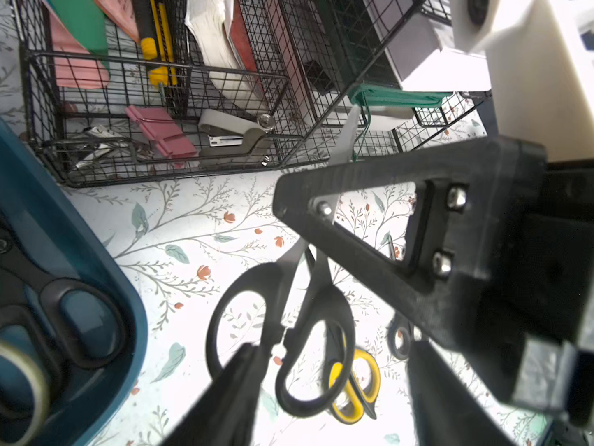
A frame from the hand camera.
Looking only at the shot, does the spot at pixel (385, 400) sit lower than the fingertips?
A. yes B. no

A

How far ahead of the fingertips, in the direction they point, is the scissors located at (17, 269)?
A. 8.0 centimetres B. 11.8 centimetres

A

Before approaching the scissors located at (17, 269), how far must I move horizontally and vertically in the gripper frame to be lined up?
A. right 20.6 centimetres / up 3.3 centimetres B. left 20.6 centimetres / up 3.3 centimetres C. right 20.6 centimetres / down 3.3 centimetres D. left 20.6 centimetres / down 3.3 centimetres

D

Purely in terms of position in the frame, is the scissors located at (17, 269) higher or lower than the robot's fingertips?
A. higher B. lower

A

